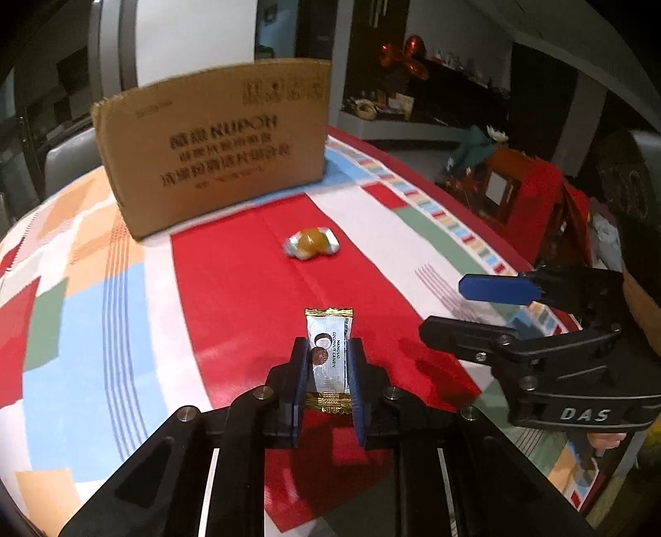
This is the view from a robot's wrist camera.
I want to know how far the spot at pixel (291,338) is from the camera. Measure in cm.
About 16.3 centimetres from the camera.

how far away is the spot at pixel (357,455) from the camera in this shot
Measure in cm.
Approximately 11.6 centimetres.

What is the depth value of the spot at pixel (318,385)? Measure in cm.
11.0 centimetres or so.

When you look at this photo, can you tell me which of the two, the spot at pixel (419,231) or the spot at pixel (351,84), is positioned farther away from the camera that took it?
The spot at pixel (351,84) is further.

